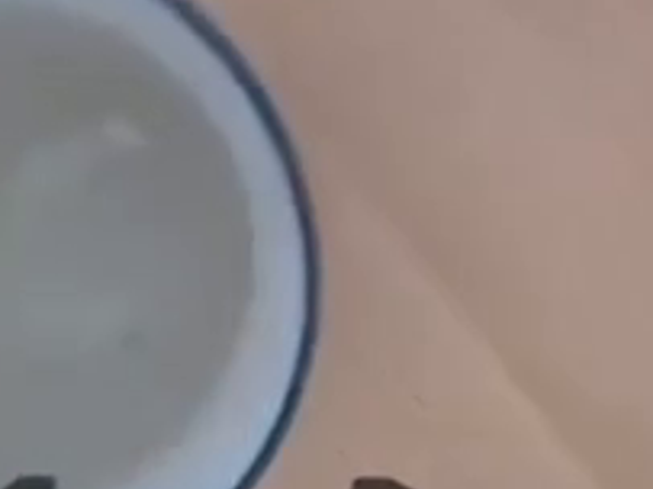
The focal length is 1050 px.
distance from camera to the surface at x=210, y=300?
21.9 centimeters
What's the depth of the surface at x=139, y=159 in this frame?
21.5 centimeters
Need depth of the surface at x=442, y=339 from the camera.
22.9 centimeters
